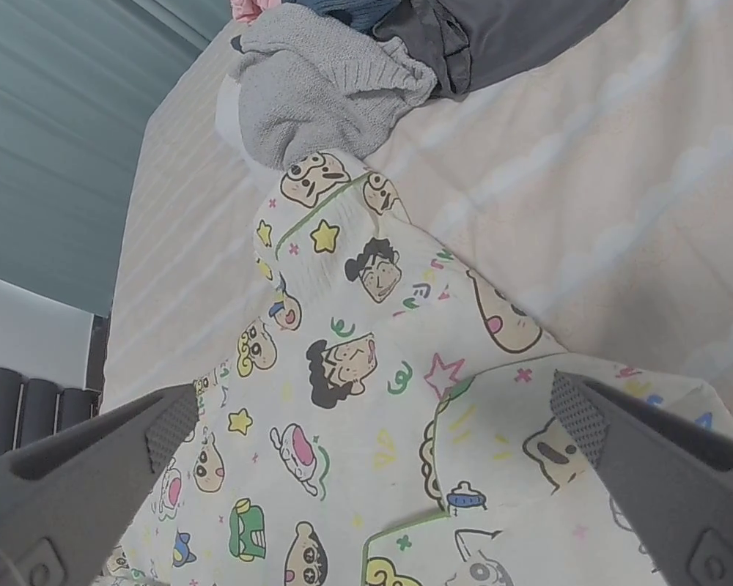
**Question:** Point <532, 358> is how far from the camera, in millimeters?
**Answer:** It's about 172 mm away.

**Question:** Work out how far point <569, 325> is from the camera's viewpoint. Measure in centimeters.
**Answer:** Maybe 18 cm.

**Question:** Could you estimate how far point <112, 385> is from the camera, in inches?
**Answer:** Approximately 21 in.

